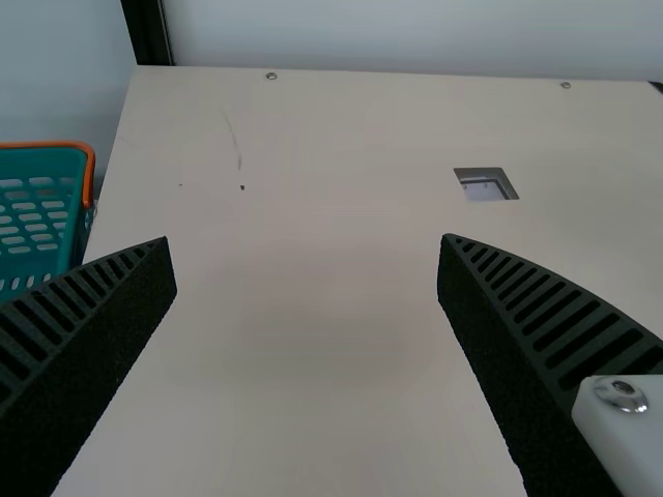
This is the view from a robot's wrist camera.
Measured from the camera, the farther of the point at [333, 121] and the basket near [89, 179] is the point at [333, 121].
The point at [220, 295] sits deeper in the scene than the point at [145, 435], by 0.067 metres.
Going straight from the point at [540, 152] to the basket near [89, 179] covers 0.514 metres.
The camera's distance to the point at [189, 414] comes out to 0.266 metres.
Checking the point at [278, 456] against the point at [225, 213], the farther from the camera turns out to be the point at [225, 213].
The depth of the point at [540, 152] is 0.494 metres.
